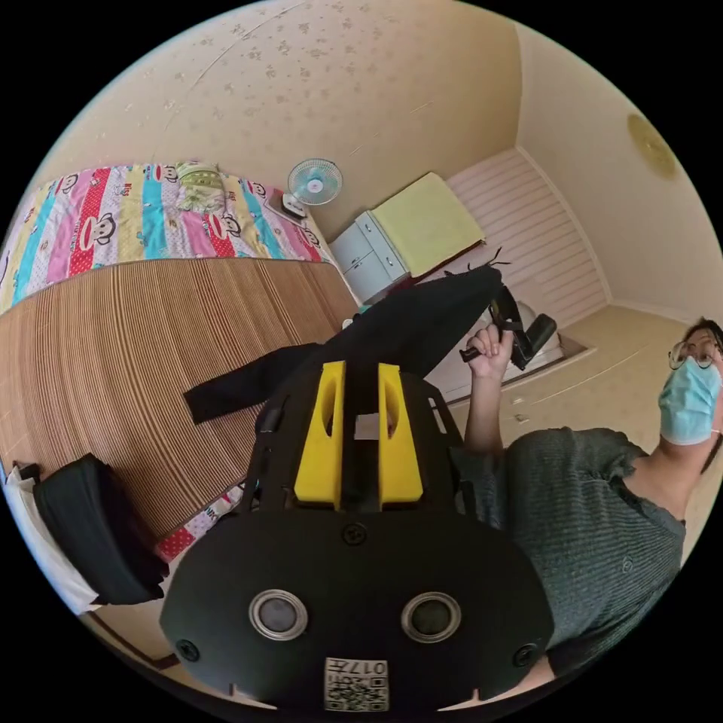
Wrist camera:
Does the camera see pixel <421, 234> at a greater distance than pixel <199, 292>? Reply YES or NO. YES
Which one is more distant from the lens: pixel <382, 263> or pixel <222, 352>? pixel <382, 263>
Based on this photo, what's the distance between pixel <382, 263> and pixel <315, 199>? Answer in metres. 1.18 m
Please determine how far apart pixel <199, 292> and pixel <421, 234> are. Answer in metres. 2.35 m
